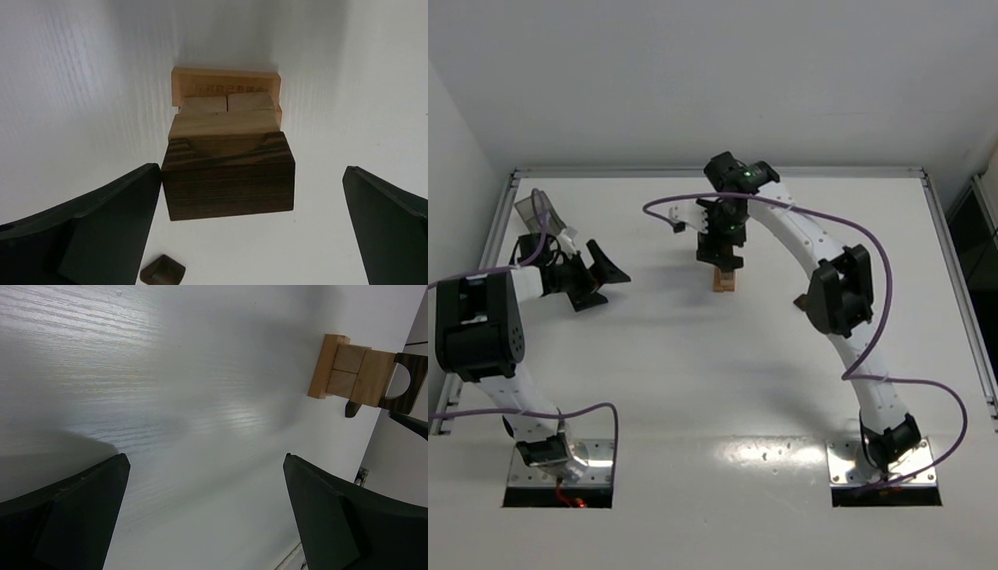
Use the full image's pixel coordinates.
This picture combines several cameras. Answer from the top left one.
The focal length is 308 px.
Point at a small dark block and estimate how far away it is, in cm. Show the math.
Pixel: (162, 273)
Edge pixels: (149, 264), (178, 284)
Size in the image = √((178 − 149)² + (284 − 264)²) = 35 px
True size ≈ 3.5 cm
Distance from the camera = focal length × true size ÷ size in the image = 308 × 3.5 ÷ 35 = 30.8 cm
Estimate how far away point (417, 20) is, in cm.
21.5
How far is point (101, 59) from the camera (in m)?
0.207
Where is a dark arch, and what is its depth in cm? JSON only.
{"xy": [228, 176], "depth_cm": 13.8}
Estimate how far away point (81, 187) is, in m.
0.252
